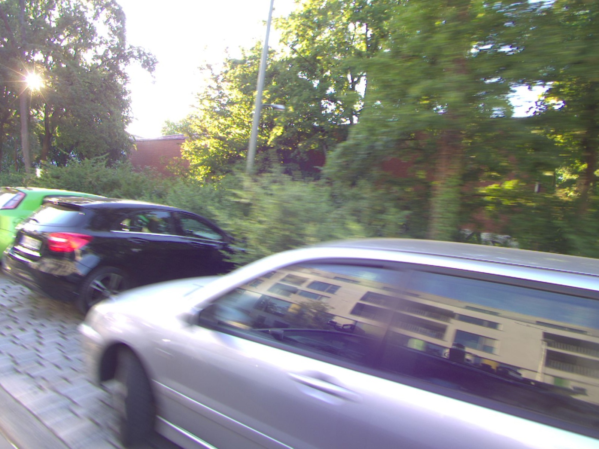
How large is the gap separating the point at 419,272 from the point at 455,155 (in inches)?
163

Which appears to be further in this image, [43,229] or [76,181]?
[76,181]

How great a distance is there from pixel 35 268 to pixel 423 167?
23.0ft

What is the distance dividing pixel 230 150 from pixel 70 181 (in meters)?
10.3

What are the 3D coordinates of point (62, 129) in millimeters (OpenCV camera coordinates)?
(-11688, -4515, 18078)

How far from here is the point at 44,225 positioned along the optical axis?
14.3 feet

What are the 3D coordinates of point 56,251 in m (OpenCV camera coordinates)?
(-2.81, 0.30, 4.21)

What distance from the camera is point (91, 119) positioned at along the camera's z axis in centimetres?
1827

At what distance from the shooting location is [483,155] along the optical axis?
15.9 feet

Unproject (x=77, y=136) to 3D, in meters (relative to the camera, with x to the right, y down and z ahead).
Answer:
(-10.96, -4.16, 18.09)

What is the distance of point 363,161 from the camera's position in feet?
20.9

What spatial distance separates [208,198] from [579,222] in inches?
332

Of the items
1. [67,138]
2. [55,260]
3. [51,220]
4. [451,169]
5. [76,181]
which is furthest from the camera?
[67,138]

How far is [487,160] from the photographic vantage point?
4708mm

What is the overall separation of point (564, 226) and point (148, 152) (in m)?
41.5

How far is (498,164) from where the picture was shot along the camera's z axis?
5.92 metres

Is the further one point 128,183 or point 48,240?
point 128,183

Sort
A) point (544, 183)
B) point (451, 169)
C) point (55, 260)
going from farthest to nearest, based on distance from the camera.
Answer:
point (544, 183), point (451, 169), point (55, 260)

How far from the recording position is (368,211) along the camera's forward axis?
575 centimetres

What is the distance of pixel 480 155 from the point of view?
491cm

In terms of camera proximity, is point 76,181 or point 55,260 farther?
point 76,181

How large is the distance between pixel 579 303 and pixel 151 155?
4344cm

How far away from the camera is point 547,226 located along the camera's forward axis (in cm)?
565
